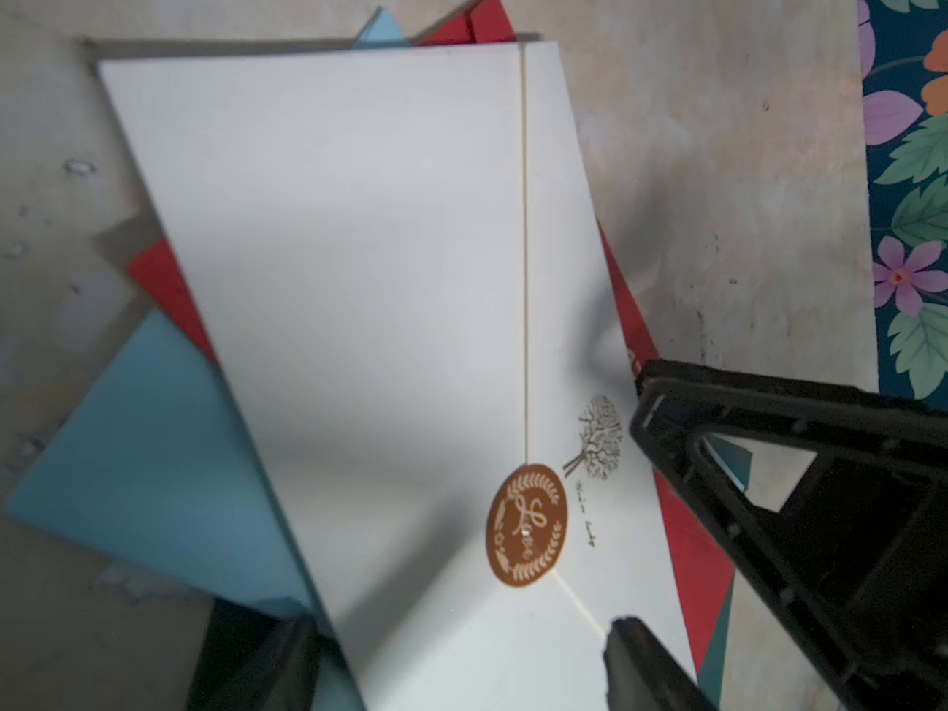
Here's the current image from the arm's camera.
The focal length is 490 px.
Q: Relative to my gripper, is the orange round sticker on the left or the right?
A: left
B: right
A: B
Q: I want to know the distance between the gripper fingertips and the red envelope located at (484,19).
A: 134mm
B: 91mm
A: A
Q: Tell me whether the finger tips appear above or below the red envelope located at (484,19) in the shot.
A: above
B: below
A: B
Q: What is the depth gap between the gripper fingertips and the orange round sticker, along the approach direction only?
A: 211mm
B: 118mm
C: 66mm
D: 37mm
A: D
